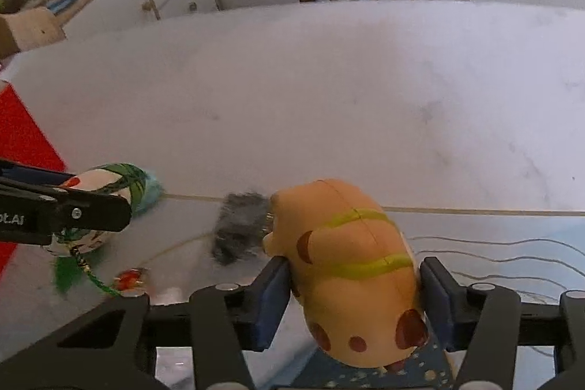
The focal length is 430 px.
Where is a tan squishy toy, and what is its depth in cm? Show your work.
Position in the image: (353, 272)
Edge pixels: (300, 302), (406, 243)
Size in pixels = sqrt((406 - 300)^2 + (302 - 243)^2) = 121 px
Real size ≈ 3.7 cm
Distance = focal length * real size / size in pixels = 430 * 3.7 / 121 = 13.1 cm
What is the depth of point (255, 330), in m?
0.087
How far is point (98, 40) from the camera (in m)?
0.566
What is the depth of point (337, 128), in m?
0.337
